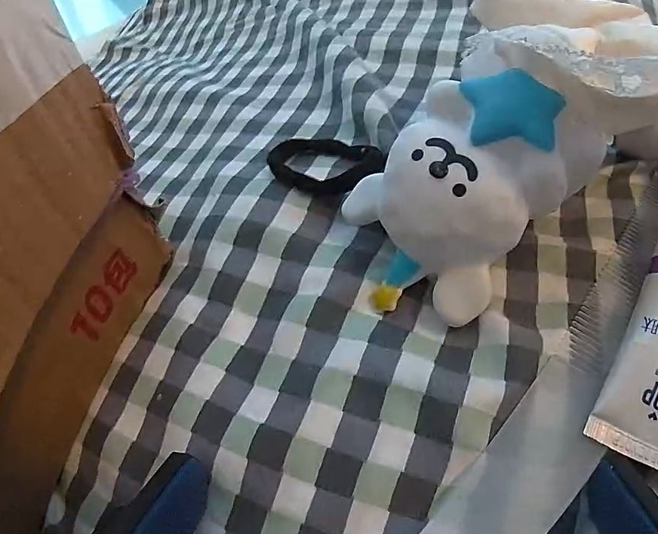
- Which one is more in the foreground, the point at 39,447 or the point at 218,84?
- the point at 39,447
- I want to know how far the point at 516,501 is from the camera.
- 8.9 centimeters
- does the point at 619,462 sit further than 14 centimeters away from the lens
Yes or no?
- no
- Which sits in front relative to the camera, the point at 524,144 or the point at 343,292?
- the point at 524,144
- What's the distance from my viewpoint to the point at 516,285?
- 12.4 centimeters
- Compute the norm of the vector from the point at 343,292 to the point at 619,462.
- 8.7 centimeters
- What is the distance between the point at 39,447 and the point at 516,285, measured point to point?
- 14.5 centimeters
